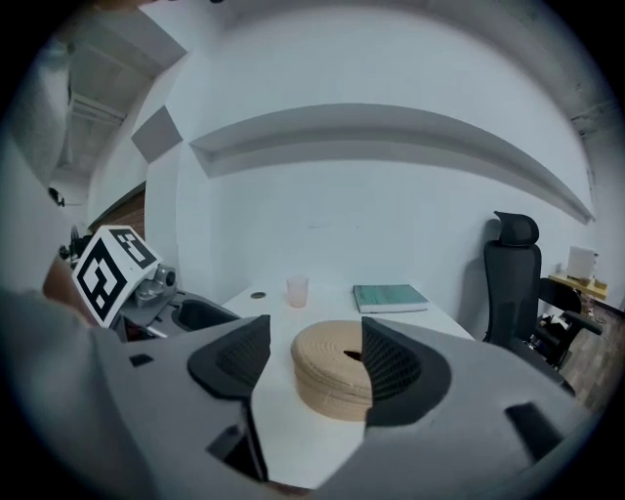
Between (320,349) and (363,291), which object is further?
(363,291)

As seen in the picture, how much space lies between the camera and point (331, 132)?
56.5cm

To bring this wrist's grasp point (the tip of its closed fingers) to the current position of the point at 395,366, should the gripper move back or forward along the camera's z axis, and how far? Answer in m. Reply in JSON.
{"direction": "back", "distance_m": 0.052}

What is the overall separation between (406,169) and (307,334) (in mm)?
715

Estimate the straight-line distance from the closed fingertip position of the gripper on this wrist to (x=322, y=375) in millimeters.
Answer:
123

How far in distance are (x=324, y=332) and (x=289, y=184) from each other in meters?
0.588

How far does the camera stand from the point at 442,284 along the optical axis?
0.569m

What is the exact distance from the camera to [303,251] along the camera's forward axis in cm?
64.6

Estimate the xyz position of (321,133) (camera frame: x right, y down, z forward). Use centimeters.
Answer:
(3.4, -51.1, 57.1)

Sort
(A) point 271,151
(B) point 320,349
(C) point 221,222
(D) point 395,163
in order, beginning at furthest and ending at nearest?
(C) point 221,222 > (A) point 271,151 > (D) point 395,163 > (B) point 320,349

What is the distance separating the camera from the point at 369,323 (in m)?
0.081

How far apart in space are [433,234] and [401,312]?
380 millimetres

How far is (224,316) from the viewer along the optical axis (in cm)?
17.1

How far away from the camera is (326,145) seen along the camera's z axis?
22.72 inches

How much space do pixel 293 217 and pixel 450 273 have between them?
0.800 m

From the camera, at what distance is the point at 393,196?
566 mm

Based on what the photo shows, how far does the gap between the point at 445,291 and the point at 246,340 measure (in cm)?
86.9

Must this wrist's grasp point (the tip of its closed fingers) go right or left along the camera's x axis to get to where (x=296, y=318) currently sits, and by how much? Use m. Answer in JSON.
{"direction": "left", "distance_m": 0.050}

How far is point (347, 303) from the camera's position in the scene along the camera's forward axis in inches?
21.21

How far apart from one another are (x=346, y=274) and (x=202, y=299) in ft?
1.800

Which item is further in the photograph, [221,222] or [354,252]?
[221,222]

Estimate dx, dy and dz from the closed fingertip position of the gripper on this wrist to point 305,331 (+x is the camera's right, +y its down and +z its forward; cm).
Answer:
(-0.9, 9.7, 13.2)

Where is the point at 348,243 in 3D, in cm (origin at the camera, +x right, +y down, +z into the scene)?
(14.4, -1.1, 61.4)

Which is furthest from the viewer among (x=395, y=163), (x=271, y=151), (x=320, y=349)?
(x=271, y=151)

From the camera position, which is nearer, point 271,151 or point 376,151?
point 376,151

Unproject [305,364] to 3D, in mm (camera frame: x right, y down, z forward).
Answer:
(-12, 163, 170)

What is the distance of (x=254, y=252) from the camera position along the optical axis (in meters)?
0.682
